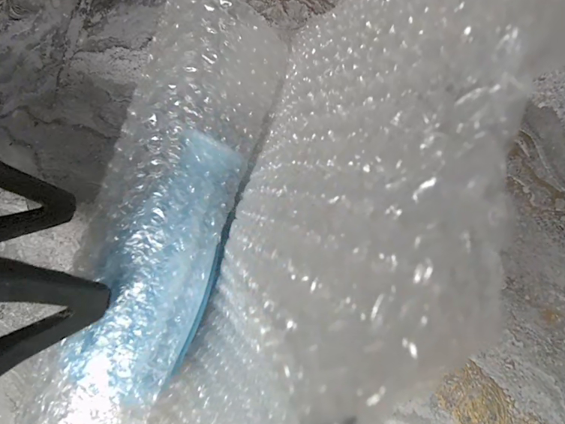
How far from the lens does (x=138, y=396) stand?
0.857 feet

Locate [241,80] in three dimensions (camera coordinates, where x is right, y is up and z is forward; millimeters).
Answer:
(-21, 67, 277)

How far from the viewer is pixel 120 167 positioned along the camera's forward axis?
0.283 m

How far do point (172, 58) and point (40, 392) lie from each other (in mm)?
175

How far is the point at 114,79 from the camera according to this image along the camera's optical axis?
0.346 meters

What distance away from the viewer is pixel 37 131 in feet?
1.189

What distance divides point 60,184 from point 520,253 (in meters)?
0.282

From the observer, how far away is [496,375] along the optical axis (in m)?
0.232

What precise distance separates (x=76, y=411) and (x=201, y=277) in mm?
82

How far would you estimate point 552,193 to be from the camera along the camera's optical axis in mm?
234

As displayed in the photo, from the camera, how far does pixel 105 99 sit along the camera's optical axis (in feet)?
1.137

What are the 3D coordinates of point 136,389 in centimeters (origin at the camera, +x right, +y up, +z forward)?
(-6.8, -7.9, 26.0)

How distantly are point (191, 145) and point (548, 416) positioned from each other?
0.689 feet

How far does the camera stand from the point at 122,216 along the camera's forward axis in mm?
267

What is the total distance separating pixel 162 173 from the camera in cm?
26.3

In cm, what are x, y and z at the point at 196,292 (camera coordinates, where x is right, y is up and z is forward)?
(-4.1, -3.6, 26.1)
